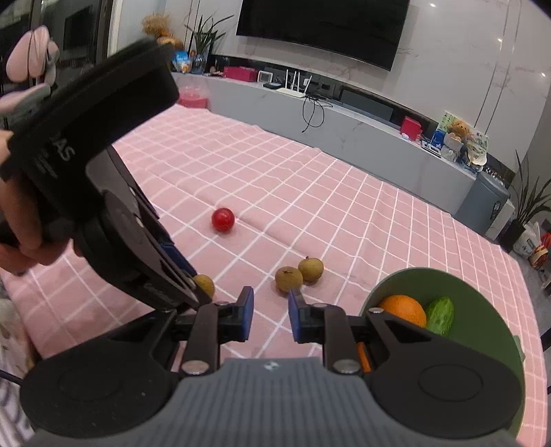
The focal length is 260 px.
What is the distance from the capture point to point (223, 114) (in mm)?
1846

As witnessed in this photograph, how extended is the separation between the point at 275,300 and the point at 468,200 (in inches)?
60.29

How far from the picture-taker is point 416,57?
121.3 centimetres

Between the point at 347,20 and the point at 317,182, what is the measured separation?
1.570 meters

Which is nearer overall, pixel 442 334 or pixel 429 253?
pixel 442 334

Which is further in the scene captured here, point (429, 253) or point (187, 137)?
point (187, 137)

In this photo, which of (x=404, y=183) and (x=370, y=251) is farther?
(x=404, y=183)

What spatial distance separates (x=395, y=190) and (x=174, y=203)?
43.4cm

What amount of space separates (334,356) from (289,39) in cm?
200.1

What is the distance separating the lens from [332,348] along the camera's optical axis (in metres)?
0.067

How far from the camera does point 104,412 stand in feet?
0.108

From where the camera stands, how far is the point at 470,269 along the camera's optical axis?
1.149ft

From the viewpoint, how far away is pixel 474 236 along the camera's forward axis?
0.441 metres

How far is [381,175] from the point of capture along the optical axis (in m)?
1.553

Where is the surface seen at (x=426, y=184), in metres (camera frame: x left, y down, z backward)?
(-0.988, -0.299, -1.427)

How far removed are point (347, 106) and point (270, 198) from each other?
1.625 meters

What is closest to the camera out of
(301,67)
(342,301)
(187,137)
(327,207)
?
(342,301)

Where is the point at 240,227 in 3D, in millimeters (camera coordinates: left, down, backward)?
(39, -5, -316)

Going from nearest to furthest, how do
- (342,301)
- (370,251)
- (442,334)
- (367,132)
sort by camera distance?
(442,334) → (342,301) → (370,251) → (367,132)

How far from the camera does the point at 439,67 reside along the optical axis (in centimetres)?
116.7

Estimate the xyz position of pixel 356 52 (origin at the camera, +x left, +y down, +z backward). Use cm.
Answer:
(-55.3, -118.0, -133.5)

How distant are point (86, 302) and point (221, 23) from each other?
235.4 centimetres

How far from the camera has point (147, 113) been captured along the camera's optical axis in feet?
0.267
